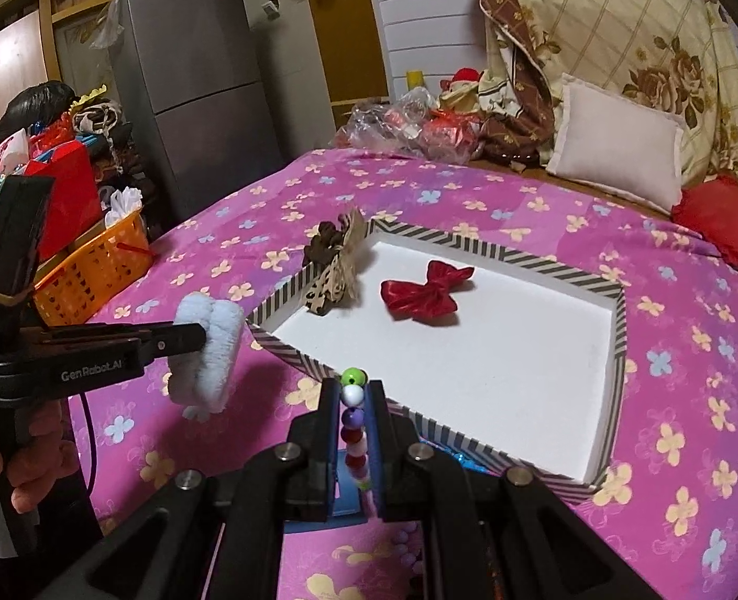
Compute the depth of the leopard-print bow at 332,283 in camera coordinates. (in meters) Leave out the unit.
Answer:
0.329
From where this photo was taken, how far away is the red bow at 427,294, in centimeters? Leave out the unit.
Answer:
31.4
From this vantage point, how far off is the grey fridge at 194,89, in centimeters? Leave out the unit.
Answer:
94.4
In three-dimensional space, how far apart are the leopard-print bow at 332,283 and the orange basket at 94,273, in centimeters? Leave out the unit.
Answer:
46.1
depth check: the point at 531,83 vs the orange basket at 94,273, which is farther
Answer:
point at 531,83
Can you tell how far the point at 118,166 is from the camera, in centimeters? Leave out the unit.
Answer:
81.2
